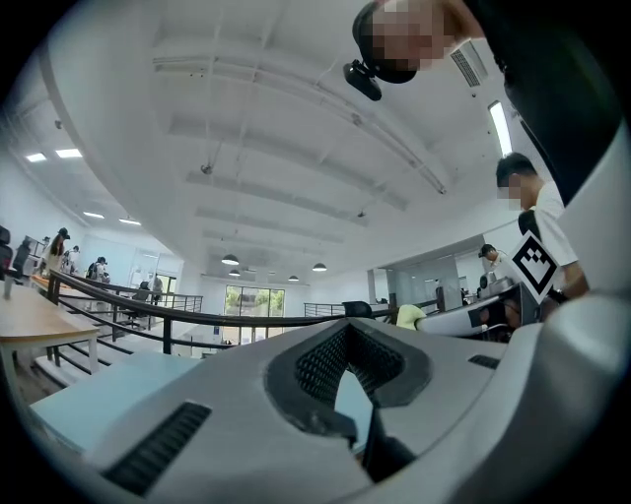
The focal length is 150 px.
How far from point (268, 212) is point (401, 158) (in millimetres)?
3657

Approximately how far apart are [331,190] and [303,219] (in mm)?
1419

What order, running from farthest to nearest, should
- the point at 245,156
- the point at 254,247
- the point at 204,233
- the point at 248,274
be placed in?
the point at 248,274, the point at 254,247, the point at 204,233, the point at 245,156

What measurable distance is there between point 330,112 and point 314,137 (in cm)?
69.2

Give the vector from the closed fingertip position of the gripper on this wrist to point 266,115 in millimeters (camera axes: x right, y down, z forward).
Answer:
(-742, -2198, 1750)

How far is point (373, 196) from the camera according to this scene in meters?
3.413

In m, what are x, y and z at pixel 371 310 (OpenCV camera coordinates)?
(0.583, 0.623, 1.341)

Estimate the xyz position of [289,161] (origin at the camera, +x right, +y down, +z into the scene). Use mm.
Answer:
(-435, -1645, 2576)

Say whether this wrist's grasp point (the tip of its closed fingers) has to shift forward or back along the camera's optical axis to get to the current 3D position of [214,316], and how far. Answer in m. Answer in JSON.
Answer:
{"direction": "forward", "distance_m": 0.826}

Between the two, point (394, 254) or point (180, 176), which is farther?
point (394, 254)

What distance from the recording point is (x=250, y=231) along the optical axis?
16.643 feet

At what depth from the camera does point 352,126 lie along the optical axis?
181.3cm

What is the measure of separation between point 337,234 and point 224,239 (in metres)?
4.343

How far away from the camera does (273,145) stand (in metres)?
2.377

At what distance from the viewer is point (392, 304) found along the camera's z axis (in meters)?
3.829

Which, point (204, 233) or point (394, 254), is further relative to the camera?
point (204, 233)

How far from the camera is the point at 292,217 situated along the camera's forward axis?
459.5 cm

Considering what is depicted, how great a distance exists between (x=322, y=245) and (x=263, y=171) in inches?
150.12

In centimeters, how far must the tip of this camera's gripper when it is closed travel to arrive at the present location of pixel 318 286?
682.8

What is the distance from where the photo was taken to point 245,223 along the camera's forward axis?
4514mm

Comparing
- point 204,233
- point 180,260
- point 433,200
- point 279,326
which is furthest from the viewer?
point 204,233

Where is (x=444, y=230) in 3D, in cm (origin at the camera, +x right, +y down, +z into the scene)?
(330.0, -42.6, 297.1)

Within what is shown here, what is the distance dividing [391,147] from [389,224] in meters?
2.797

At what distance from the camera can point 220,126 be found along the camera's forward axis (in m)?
1.830

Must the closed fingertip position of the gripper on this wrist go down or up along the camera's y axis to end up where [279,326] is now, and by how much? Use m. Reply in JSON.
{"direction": "down", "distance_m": 0.606}

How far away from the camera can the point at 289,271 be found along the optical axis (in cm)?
723.7
